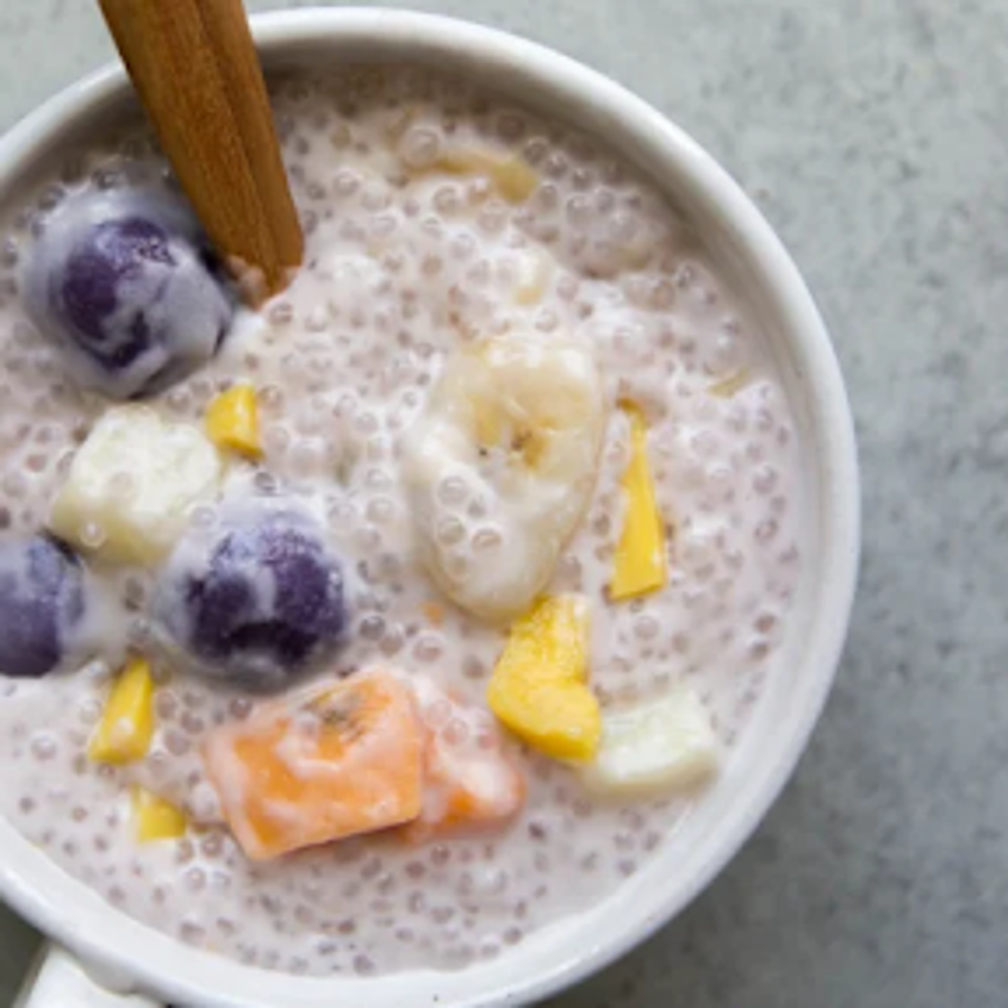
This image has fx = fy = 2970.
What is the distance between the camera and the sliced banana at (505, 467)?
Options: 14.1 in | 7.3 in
14.1 in
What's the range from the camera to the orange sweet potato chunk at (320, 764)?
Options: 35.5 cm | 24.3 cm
35.5 cm
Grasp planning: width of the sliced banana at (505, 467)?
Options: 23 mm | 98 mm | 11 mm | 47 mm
23 mm
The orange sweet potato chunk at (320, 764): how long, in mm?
25 mm
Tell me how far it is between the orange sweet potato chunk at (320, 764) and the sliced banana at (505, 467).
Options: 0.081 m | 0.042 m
0.042 m
